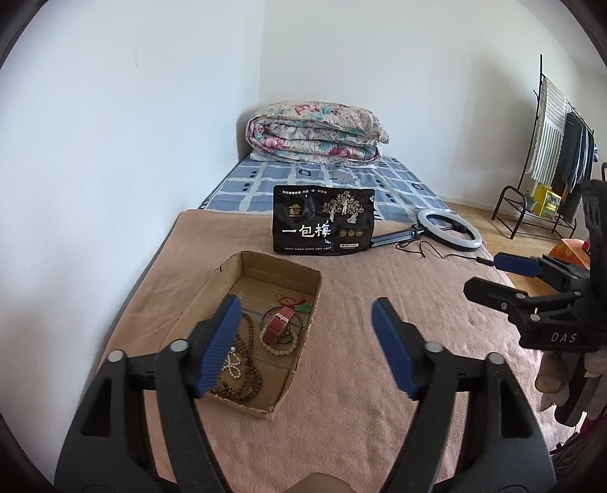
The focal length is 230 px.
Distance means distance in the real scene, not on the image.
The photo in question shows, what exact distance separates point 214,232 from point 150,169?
23.6cm

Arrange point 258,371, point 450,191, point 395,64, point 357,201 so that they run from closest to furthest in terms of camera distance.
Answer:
point 258,371, point 357,201, point 395,64, point 450,191

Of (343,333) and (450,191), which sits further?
(450,191)

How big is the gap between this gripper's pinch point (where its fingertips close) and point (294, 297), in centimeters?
30.3

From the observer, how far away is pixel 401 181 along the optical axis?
1136mm

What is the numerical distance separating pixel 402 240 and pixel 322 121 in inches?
29.56

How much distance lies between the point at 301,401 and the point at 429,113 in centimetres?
191.5

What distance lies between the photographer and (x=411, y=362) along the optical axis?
2.54 inches

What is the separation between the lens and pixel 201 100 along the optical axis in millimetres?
623

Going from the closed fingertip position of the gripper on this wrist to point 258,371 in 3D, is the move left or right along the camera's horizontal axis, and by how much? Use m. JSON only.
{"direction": "left", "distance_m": 0.066}

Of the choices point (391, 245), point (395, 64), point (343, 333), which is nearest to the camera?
point (343, 333)

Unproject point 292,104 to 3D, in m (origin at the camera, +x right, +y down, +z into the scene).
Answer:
(-0.061, -0.691, 1.063)

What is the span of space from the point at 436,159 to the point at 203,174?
1734 mm

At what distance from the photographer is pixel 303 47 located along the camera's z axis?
1.197 metres

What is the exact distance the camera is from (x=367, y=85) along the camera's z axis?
4.407 ft

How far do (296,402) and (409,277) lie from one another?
37.2 centimetres

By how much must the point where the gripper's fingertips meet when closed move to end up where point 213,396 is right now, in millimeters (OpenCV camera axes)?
(-103, 144, 77)

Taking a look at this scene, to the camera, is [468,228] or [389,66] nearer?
[468,228]

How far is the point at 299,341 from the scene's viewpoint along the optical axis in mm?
347

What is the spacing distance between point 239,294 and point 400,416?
0.342 metres

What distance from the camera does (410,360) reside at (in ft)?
0.215

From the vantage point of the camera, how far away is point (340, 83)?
4.420 feet

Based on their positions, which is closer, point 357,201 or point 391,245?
point 357,201

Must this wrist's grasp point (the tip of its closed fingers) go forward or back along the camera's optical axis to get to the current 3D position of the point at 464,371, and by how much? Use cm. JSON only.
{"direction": "back", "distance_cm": 7.4}

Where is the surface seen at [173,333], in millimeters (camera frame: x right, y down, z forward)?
(-184, 133, 272)

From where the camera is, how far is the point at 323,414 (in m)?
0.252

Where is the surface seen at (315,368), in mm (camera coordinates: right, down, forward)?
(17, 194, 314)
